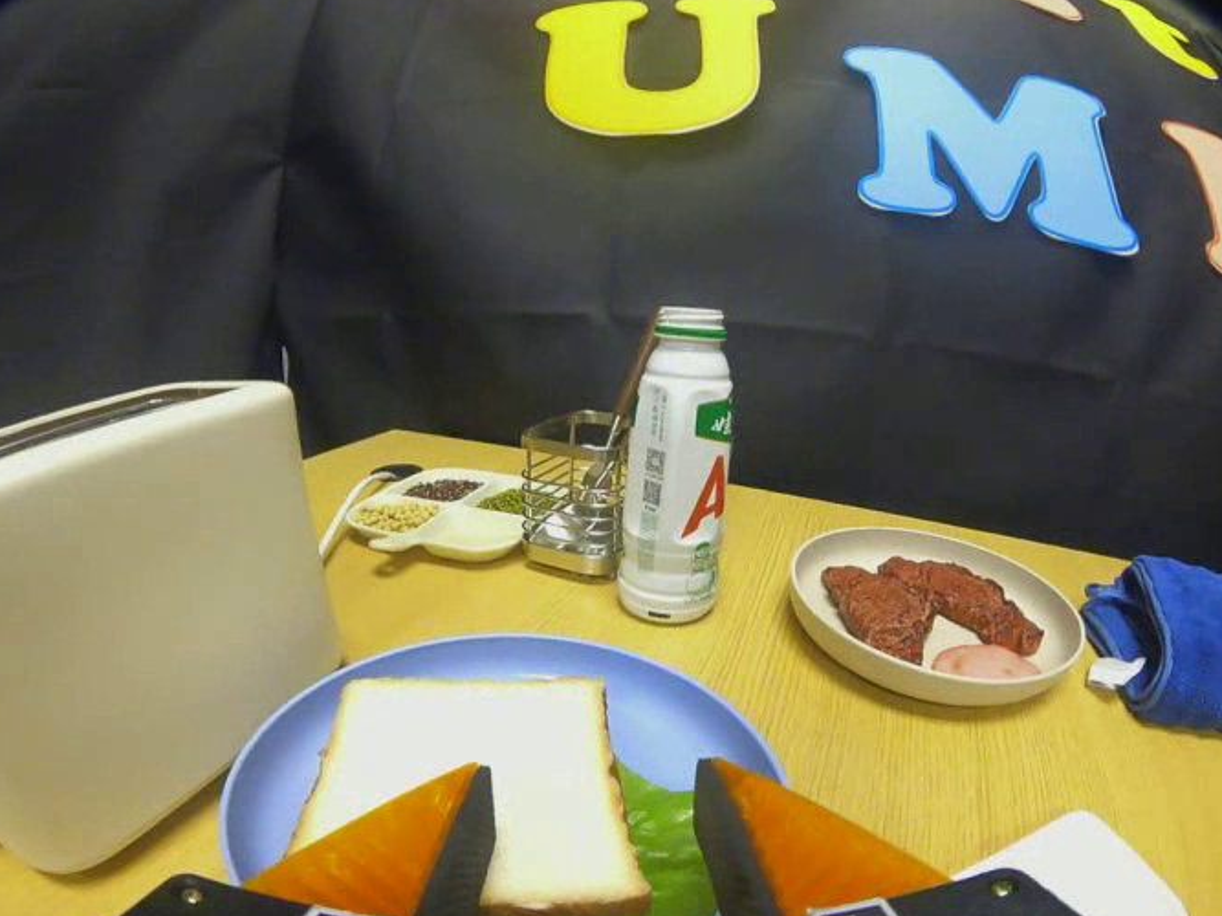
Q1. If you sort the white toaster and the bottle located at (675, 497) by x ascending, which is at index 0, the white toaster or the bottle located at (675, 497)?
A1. the white toaster

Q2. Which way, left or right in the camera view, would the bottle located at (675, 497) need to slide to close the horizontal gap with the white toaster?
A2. left

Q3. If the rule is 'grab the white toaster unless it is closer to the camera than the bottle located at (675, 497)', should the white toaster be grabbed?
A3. no

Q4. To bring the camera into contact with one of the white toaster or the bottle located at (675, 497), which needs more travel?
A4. the bottle

